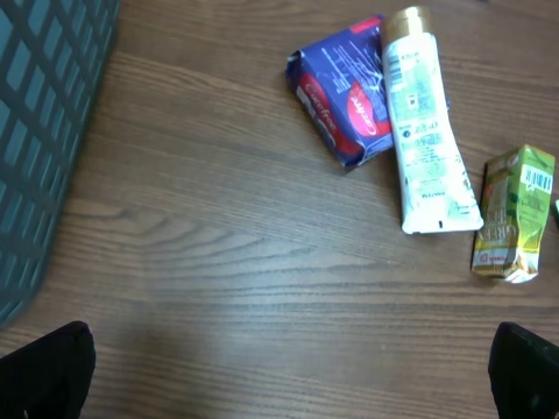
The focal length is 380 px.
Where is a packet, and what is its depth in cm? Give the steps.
Pixel: (518, 185)
Opposite edges: (504, 278), (524, 146)
Span in pixels = √((524 − 504)² + (278 − 146)²) = 134 px
Actual span ≈ 13.7 cm
Distance from the camera = focal length × actual span / span in pixels = 380 × 13.7 / 134 = 38.9 cm
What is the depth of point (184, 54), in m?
0.406
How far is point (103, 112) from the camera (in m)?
0.375
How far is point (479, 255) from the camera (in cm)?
39.8
